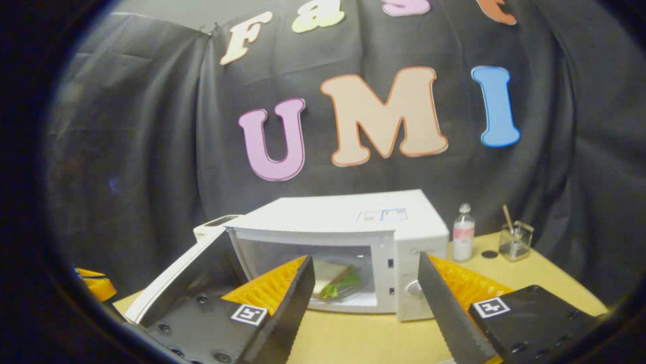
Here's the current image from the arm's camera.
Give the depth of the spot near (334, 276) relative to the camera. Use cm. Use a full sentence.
Relative to the camera, the spot near (334, 276) sits at a depth of 43.8 centimeters.
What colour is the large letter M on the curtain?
Peach or light orange
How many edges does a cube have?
Twelve edges
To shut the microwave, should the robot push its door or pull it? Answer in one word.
Push
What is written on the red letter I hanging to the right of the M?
Nothing; the I is blue
